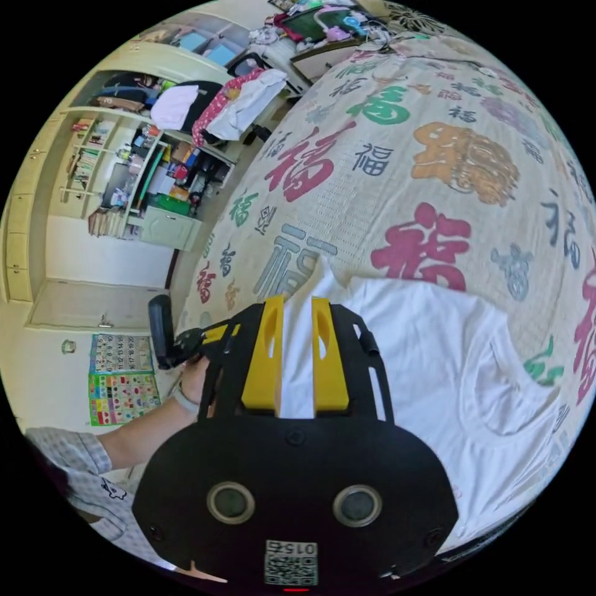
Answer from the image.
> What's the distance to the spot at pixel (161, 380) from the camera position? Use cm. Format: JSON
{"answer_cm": 128.6}
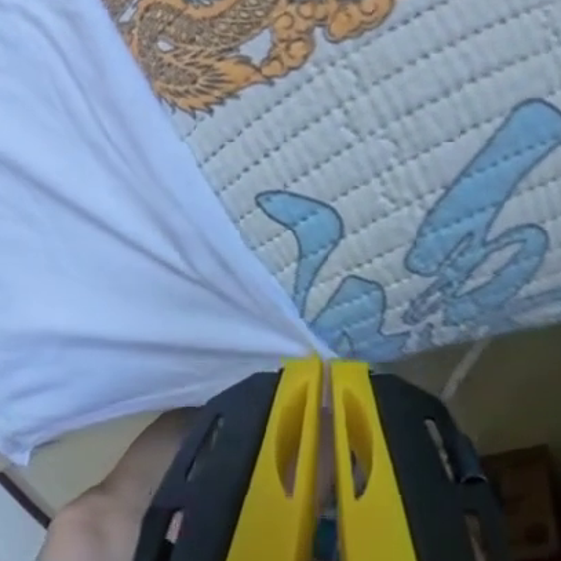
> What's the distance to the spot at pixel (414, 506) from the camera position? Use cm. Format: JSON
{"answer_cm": 6.3}
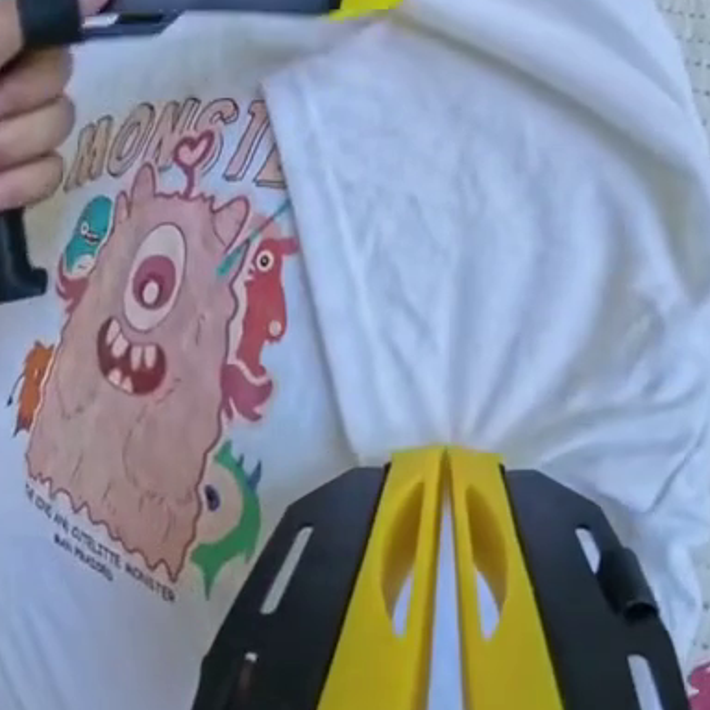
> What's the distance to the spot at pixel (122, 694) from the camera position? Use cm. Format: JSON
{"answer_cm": 21.7}
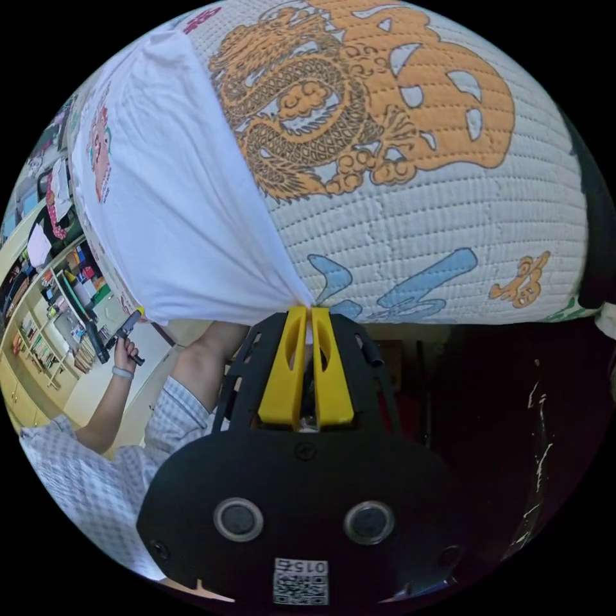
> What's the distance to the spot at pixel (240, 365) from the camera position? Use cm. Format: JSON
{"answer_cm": 7.8}
